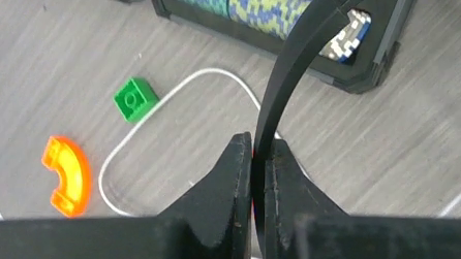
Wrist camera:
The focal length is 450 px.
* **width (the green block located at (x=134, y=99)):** 4cm
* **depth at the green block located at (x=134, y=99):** 43cm
